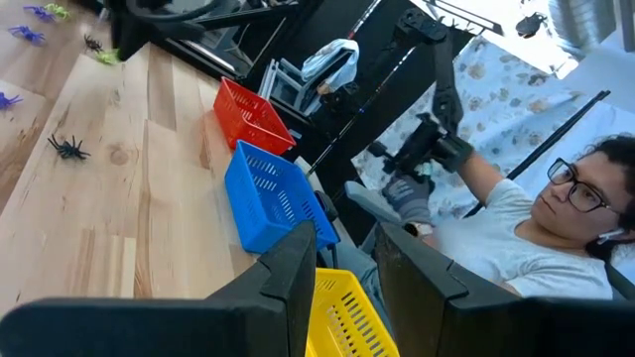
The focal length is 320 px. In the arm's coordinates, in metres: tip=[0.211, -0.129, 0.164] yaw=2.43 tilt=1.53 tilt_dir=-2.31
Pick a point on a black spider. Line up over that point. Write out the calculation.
Black spider: pixel (66, 150)
Going straight down, the gripper lands: below the image
Offset right in the image ≈ -0.179 m
Offset up in the image ≈ 0.193 m
Image right, in the arm's axes = (cos(yaw), sin(yaw)) = (cos(2.43), sin(2.43)) = (-0.757, 0.653)
Image up, in the arm's axes = (-sin(yaw), cos(yaw)) = (-0.653, -0.757)
Move = offset right * image right + offset up * image up = -0.179 * (-0.757, 0.653) + 0.193 * (-0.653, -0.757) = (0.009, -0.263) m
New position = tip + move = (0.211, -0.129) + (0.009, -0.263) = (0.220, -0.392) m
Length of the move = sqrt(0.009^2 + (-0.263)^2) = 0.263 m
Lined up before moving (within 0.02 m)? 0.263 >= 0.02, so no
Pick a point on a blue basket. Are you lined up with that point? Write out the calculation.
Blue basket: pixel (274, 202)
Going straight down, the gripper lands: below the image
Offset right in the image ≈ 0.033 m
Offset up in the image ≈ 0.334 m
Image right, in the arm's axes = (cos(yaw), sin(yaw)) = (cos(2.43), sin(2.43)) = (-0.757, 0.653)
Image up, in the arm's axes = (-sin(yaw), cos(yaw)) = (-0.653, -0.757)
Move = offset right * image right + offset up * image up = 0.033 * (-0.757, 0.653) + 0.334 * (-0.653, -0.757) = (-0.243, -0.231) m
New position = tip + move = (0.211, -0.129) + (-0.243, -0.231) = (-0.032, -0.360) m
Length of the move = sqrt((-0.243)^2 + (-0.231)^2) = 0.335 m
Lined up (within 0.02 m)? 0.335 >= 0.02, so no
